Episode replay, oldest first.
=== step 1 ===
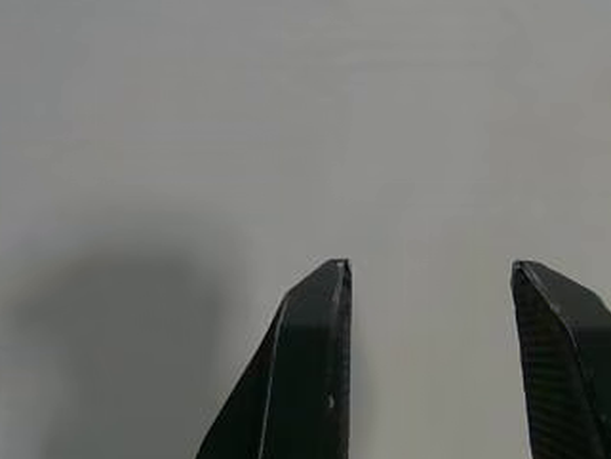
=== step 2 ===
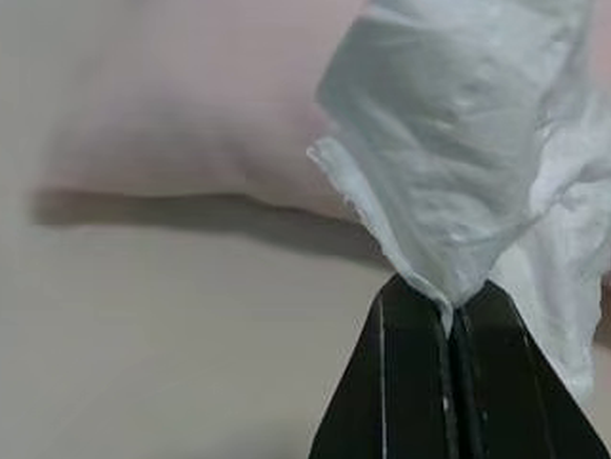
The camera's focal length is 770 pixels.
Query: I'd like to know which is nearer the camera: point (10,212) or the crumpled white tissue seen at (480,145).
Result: the crumpled white tissue seen at (480,145)
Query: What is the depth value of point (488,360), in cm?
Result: It's roughly 8.3 centimetres from the lens.
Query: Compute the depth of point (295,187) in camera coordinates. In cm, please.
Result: That's 38.3 centimetres.
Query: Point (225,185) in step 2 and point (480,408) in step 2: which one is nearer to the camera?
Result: I'd say point (480,408) in step 2.
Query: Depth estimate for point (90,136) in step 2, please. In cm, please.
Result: Estimated at 40.5 centimetres.
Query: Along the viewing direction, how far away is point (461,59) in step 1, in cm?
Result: 27.2 centimetres or so.
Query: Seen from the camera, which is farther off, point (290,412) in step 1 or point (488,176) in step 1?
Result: Point (488,176) in step 1, it's more distant.
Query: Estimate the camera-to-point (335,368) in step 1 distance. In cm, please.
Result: Somewhere near 8.2 centimetres.
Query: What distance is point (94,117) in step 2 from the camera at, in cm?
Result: Roughly 40.2 centimetres.
